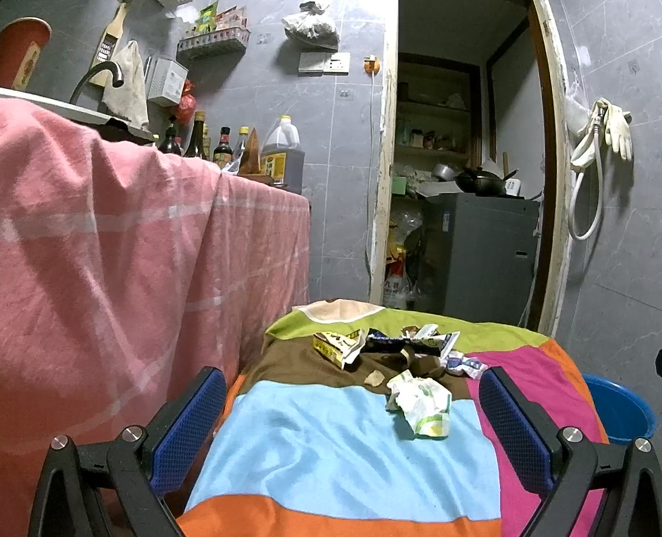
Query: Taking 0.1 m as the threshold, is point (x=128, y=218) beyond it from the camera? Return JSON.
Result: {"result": true}
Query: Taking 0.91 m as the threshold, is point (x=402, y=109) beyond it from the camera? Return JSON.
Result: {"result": true}
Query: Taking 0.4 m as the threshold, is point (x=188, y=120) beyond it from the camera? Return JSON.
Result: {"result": true}
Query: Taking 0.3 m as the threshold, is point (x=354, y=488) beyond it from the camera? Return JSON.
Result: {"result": false}
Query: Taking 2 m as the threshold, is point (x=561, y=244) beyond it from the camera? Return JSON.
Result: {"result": false}
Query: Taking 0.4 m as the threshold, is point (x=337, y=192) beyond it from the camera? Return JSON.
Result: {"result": true}
